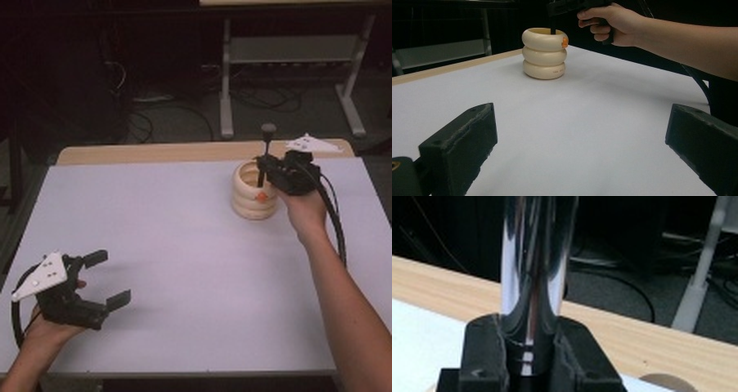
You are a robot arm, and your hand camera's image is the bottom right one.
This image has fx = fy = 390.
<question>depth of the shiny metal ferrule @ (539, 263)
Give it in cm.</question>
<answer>7.4 cm</answer>
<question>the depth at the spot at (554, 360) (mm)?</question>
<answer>87 mm</answer>
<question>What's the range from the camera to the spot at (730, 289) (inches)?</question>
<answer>67.7 in</answer>
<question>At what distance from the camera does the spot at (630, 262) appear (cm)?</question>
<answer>157.4 cm</answer>
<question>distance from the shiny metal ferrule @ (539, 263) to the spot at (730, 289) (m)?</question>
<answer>1.766 m</answer>
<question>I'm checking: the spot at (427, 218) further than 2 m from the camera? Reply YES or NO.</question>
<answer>NO</answer>
